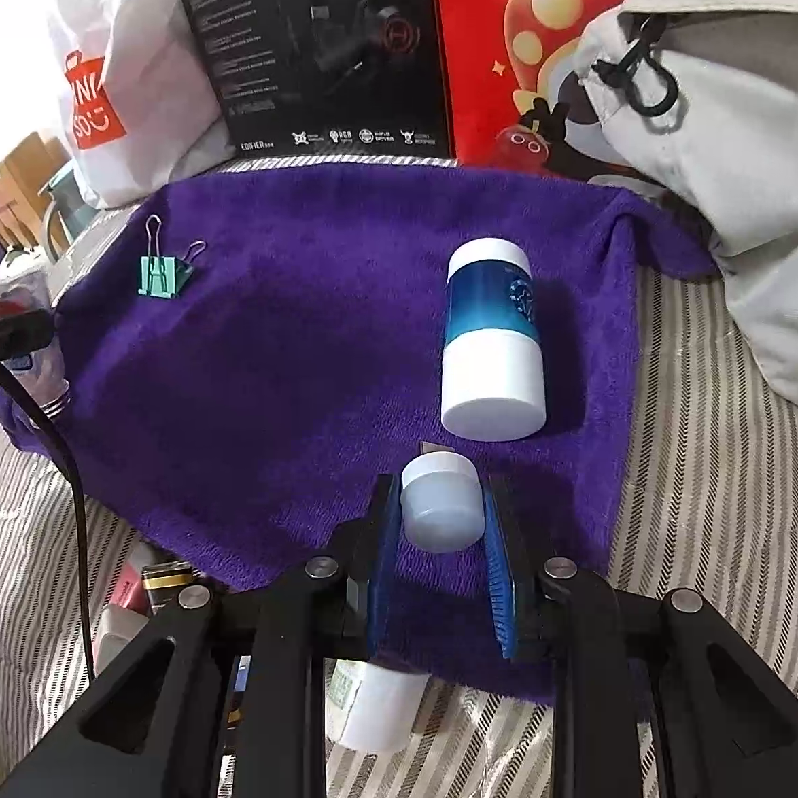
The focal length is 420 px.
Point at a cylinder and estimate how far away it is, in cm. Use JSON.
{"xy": [494, 380], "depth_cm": 12.9}
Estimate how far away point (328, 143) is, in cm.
28.9
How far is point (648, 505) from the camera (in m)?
0.14
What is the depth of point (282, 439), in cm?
16.4
